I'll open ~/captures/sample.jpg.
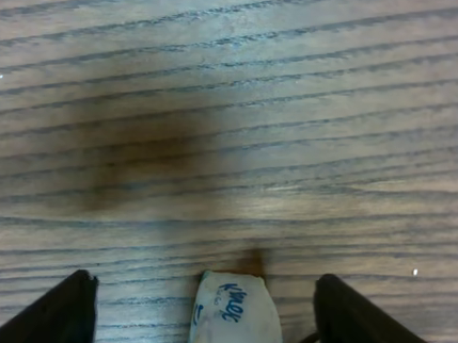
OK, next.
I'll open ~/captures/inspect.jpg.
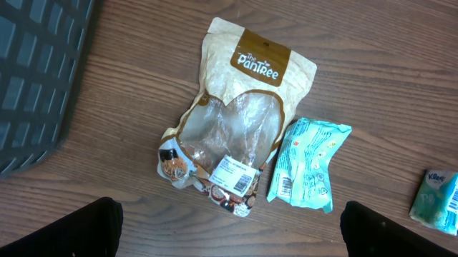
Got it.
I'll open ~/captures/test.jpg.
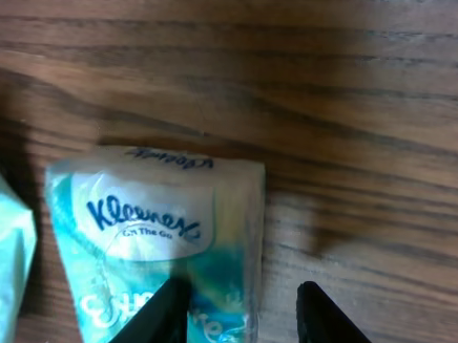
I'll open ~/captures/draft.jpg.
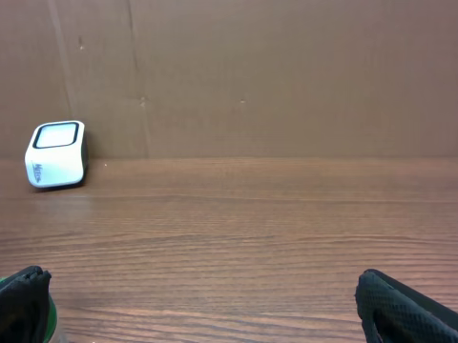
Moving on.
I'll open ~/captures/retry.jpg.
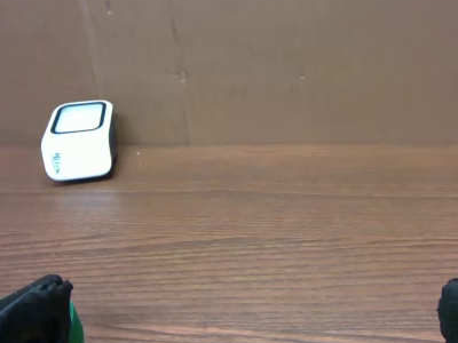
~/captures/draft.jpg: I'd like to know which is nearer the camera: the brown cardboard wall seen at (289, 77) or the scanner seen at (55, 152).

the scanner

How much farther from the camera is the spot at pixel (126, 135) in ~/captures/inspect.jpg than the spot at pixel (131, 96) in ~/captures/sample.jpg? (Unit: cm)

18.4 cm

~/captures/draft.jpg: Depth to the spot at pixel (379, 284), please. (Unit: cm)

around 8.8 cm

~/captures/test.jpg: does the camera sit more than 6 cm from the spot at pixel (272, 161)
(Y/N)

Y

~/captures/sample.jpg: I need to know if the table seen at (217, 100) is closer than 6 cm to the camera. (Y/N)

N

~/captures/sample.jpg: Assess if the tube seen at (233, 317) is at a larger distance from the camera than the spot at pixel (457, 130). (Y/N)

N

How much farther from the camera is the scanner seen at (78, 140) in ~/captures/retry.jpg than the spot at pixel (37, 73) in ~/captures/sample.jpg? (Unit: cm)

41.7 cm

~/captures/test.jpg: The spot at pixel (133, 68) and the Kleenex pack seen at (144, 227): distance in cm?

around 4.4 cm

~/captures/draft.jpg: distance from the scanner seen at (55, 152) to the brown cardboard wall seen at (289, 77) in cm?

around 43.1 cm

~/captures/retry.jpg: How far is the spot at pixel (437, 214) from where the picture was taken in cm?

around 41.1 cm

